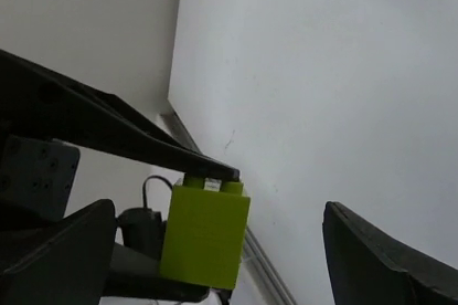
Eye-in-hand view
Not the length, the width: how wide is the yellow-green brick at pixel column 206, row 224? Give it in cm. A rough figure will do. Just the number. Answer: 3
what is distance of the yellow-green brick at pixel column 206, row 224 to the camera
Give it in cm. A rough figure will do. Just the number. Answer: 17
